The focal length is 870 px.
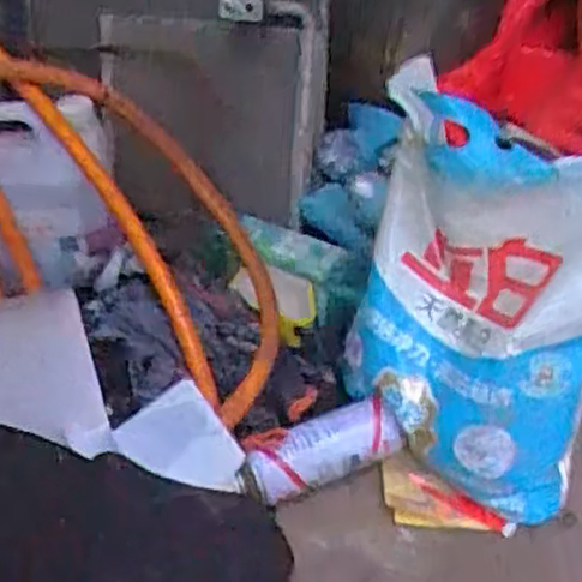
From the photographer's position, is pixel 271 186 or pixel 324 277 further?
pixel 271 186

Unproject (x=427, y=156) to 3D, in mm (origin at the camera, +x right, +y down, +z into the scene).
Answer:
(113, -111, 727)

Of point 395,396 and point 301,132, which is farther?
point 301,132

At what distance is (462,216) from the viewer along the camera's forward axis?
2.532 feet

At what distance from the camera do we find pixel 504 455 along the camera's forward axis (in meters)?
0.787

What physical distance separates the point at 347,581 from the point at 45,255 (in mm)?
521

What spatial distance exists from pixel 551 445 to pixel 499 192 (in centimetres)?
24.5

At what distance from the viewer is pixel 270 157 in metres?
1.311

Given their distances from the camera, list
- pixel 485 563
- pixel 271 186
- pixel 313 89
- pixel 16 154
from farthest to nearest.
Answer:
pixel 271 186 → pixel 313 89 → pixel 16 154 → pixel 485 563

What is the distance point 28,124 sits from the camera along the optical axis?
954 millimetres

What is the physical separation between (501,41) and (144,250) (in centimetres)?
52.1

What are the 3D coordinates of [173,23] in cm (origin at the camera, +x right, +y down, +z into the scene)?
(-13.7, -31.1, 104.0)

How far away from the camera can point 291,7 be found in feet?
3.475

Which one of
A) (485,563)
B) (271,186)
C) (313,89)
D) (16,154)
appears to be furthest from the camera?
(271,186)

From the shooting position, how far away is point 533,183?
719 millimetres

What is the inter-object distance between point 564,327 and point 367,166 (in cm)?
42.8

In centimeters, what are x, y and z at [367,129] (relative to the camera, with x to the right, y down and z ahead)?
(9.5, -19.9, 108.5)

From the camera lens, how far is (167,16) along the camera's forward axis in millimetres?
1032

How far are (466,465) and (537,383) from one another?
103 millimetres

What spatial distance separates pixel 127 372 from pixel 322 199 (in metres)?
0.363

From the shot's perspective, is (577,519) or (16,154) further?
(16,154)

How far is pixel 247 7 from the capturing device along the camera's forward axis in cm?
94.7

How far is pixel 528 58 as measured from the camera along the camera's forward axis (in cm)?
111.6
